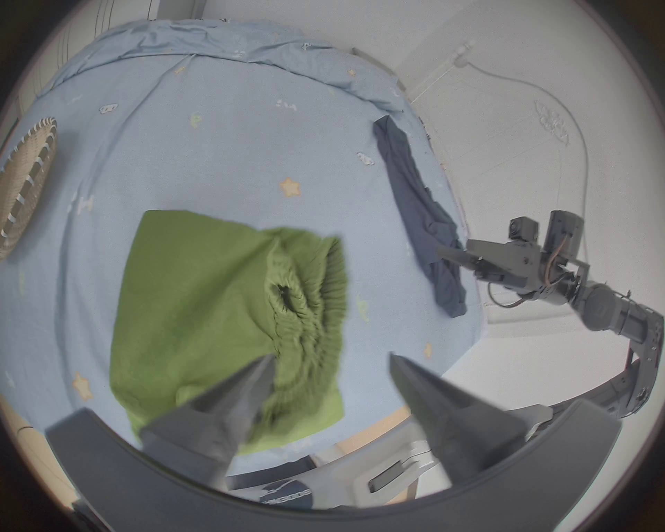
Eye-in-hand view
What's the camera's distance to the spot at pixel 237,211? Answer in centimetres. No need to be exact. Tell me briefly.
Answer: Along the camera's viewing axis, the spot at pixel 237,211 is 23 centimetres out.
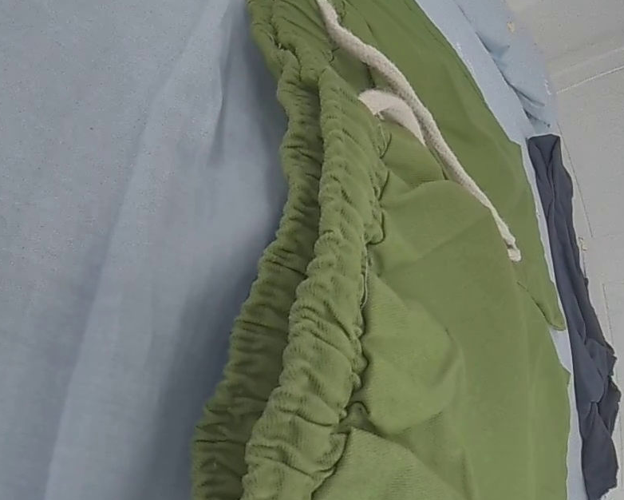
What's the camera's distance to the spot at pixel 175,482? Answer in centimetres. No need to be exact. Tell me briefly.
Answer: Along the camera's viewing axis, the spot at pixel 175,482 is 8 centimetres out.
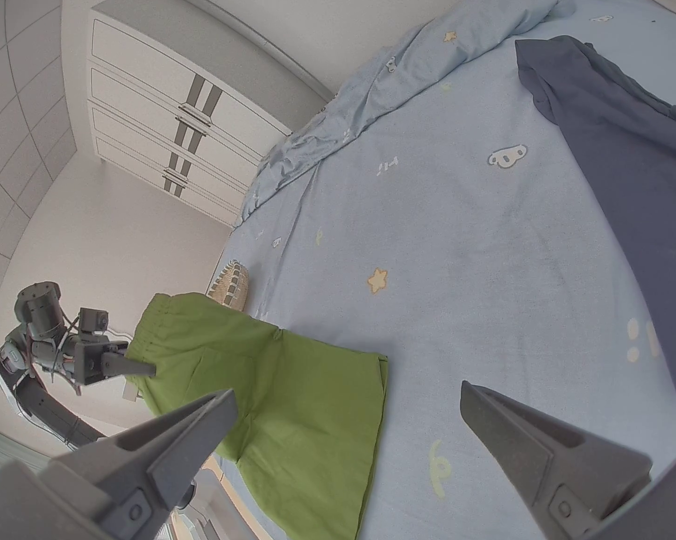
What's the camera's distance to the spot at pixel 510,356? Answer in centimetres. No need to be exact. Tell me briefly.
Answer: Along the camera's viewing axis, the spot at pixel 510,356 is 17 centimetres out.
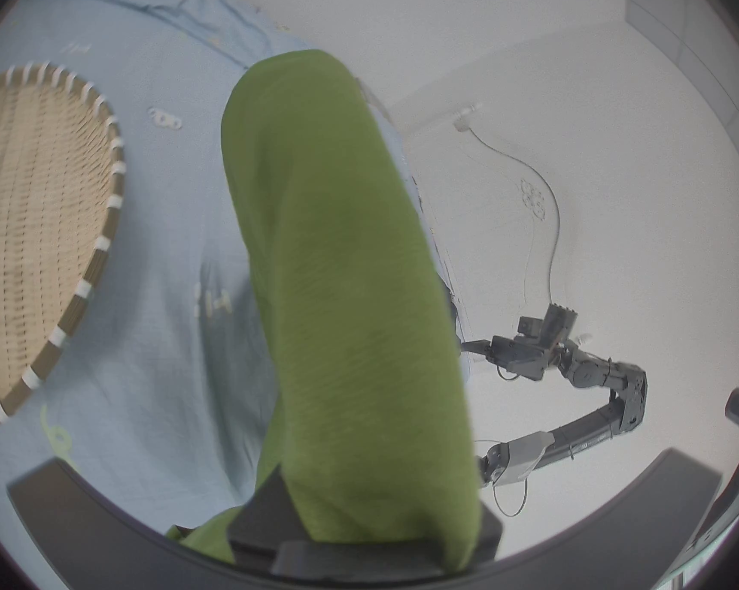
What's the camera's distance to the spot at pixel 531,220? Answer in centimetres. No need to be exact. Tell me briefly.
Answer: Along the camera's viewing axis, the spot at pixel 531,220 is 89 centimetres out.
